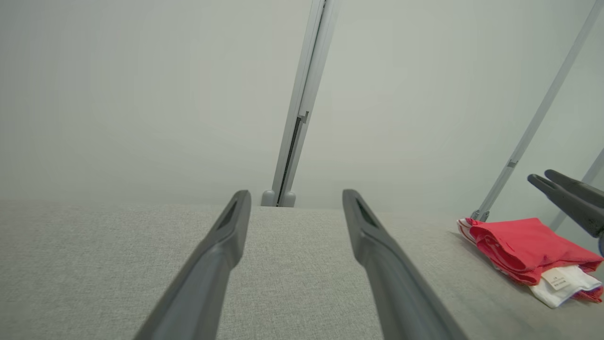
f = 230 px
> Give me the range from the camera to the point at (285, 50).
(A) 114.8 cm
(B) 228.4 cm
(C) 57.7 cm
(C) 57.7 cm
> Quick one: the garment at (523, 245) or the point at (151, 236), which is farther out from the camera?
(A) the garment at (523, 245)
(B) the point at (151, 236)
(A) the garment at (523, 245)
> From the camera's point of view, is the point at (407, 181) or the point at (544, 327) farther away?
(A) the point at (544, 327)
(B) the point at (407, 181)
(B) the point at (407, 181)
